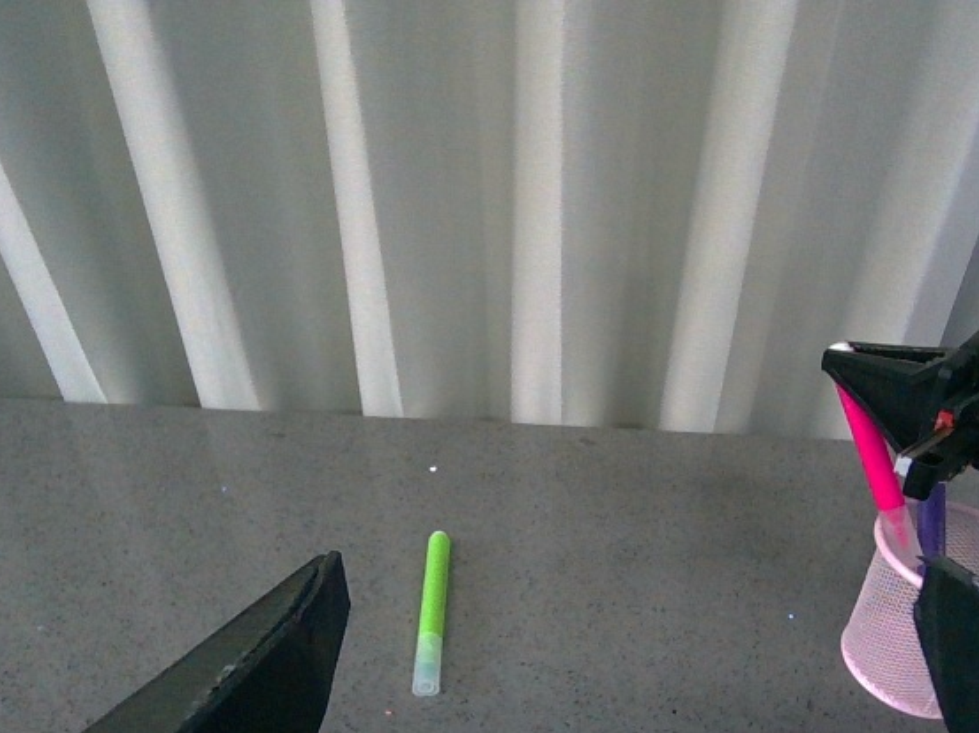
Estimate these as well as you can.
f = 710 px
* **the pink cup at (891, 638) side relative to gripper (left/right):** Right.
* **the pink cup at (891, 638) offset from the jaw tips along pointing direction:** 211 millimeters.
